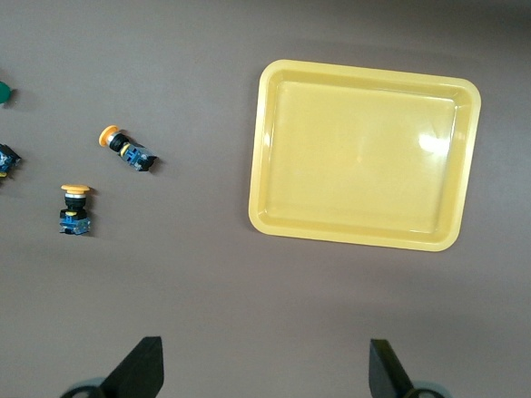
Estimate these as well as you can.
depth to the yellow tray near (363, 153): 56.1cm
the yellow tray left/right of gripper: right
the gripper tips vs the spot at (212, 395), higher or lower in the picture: higher
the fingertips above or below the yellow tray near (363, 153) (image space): below
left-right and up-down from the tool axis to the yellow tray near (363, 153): right 12.8cm, up 11.7cm
